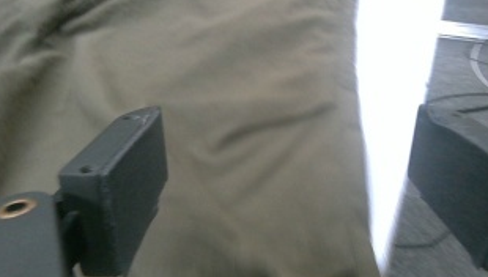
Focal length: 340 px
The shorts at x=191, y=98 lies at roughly 0.243 metres from the camera.
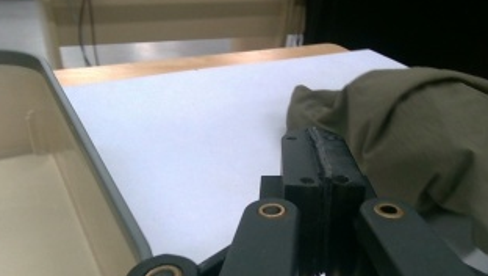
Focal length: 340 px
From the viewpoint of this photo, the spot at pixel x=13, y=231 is 0.243 metres away.
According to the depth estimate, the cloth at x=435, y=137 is 0.221 metres from the camera.
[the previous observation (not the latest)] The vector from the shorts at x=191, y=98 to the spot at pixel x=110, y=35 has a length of 0.127 metres.
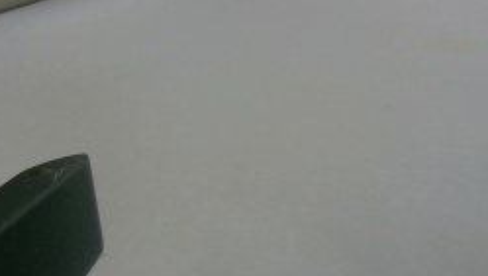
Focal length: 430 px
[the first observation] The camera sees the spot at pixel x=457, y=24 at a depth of 1.226 metres.
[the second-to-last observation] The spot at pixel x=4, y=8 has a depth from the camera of 2.947 metres.
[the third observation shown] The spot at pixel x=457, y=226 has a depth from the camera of 0.159 metres.
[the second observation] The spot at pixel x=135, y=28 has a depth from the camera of 1.589 metres.
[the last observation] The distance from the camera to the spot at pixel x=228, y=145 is 0.219 metres.
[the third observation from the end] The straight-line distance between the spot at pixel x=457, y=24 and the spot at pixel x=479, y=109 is 0.422 metres.
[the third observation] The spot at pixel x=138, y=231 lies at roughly 0.177 metres from the camera.
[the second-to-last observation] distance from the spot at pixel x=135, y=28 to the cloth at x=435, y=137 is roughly 1.576 metres
